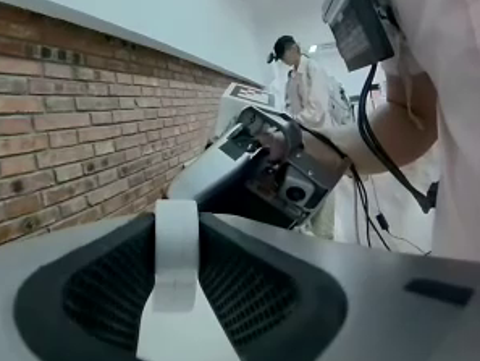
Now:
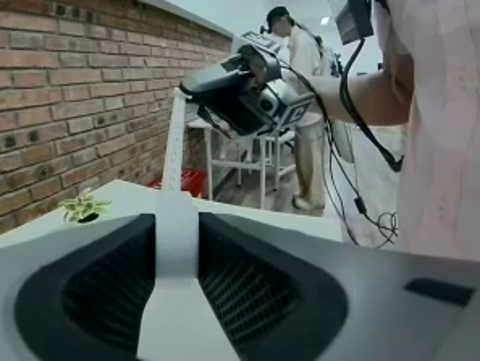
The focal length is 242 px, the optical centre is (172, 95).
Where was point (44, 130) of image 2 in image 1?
[29, 179]
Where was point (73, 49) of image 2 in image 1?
[59, 92]
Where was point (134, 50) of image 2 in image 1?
[124, 92]
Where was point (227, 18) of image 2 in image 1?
[218, 55]
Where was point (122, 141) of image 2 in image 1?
[114, 188]
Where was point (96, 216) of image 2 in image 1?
hidden
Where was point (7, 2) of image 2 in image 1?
out of view
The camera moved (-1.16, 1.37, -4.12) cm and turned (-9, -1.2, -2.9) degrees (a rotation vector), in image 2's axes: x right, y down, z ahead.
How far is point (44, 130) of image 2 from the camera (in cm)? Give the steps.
Match in image 1: (29, 179)
Lens distortion: too large to triangulate
Depth by eye ~ 71.6 cm
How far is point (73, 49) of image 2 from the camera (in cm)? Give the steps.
Match in image 1: (59, 92)
Lens distortion: small
Without the rotation = (59, 92) rotated by (9, 1.2, 2.9) degrees = (65, 48)
Disparity in x = 65 - 73 = -8 px, too small to triangulate
Depth by eye ~ 82.4 cm
